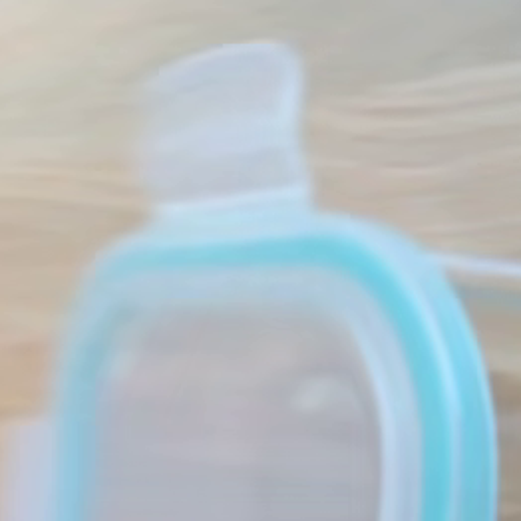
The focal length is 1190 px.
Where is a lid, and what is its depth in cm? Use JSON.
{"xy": [275, 486], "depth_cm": 29.3}
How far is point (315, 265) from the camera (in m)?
0.296
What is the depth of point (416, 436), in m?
0.278
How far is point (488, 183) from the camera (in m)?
0.281
